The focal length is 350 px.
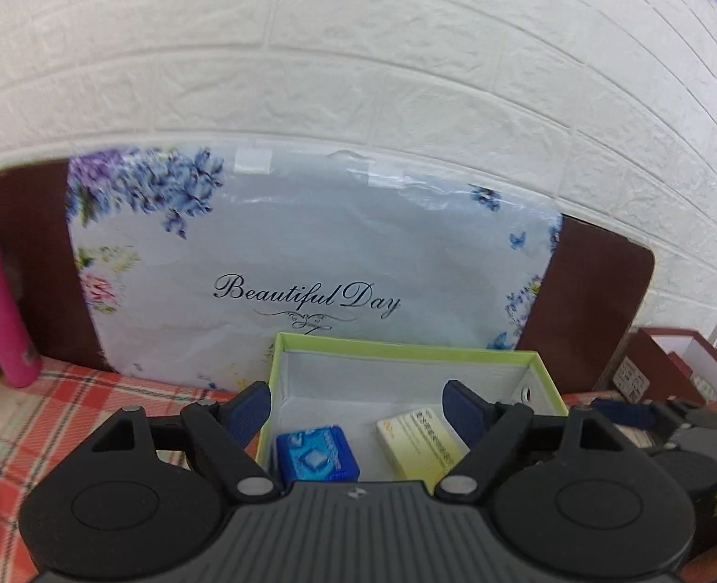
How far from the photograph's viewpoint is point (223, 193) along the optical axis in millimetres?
254

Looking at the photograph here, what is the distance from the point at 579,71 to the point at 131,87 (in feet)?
1.38

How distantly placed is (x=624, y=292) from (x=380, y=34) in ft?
1.34

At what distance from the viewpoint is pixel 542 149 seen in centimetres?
28.1

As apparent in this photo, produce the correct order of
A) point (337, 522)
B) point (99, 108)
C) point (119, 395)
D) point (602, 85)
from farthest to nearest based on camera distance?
point (119, 395) > point (602, 85) > point (99, 108) > point (337, 522)

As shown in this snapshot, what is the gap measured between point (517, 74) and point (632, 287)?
307mm

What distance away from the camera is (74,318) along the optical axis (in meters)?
0.29

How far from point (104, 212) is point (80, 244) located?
0.05 m

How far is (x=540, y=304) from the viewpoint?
0.34m

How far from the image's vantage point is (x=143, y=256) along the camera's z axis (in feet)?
0.88

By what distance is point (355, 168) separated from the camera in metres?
0.26

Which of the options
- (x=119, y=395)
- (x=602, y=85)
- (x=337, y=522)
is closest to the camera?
(x=337, y=522)

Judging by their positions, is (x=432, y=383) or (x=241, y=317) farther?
(x=432, y=383)

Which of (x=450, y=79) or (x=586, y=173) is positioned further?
(x=586, y=173)

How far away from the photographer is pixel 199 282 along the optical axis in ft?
0.95

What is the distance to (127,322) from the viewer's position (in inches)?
11.86

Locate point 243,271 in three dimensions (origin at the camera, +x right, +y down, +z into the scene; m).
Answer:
(-0.100, -0.018, 0.289)

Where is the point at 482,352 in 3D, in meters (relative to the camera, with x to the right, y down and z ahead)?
(0.126, 0.061, 0.332)

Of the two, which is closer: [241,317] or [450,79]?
[450,79]

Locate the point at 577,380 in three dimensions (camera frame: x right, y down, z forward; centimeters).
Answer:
(32.3, 12.9, 42.0)

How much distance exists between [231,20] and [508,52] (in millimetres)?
238

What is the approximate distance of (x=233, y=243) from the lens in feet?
0.90

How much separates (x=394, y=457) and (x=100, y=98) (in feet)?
1.43
